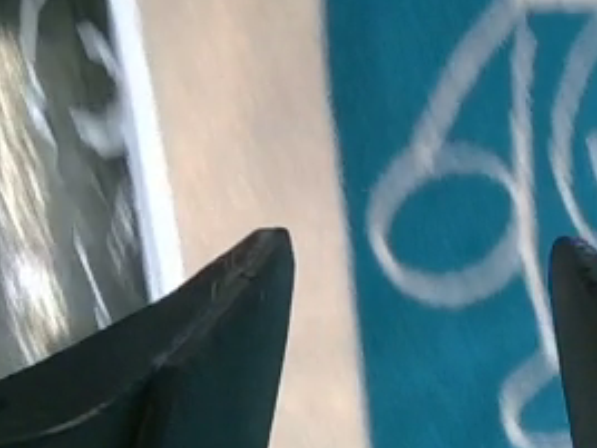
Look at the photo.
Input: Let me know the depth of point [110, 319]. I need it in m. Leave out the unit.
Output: 0.259
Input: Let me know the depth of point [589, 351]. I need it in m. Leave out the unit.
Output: 0.112
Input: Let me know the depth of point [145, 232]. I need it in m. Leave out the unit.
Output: 0.251
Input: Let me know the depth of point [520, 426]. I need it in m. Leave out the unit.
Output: 0.273
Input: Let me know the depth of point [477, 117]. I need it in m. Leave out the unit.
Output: 0.241
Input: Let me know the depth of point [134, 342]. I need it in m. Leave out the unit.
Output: 0.099
